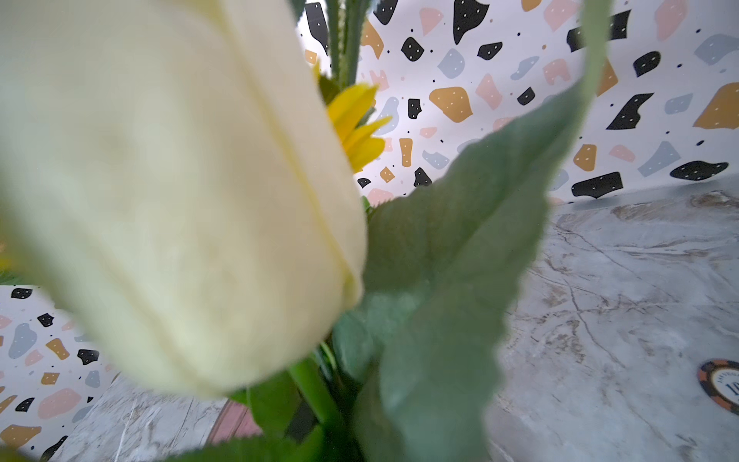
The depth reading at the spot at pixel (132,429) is 18.2 in.
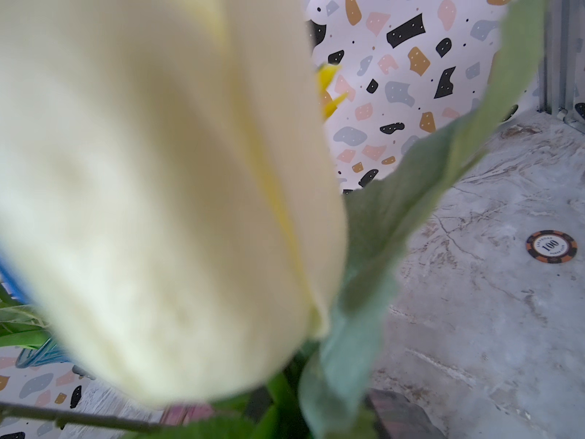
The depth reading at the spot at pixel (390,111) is 16.6 in.
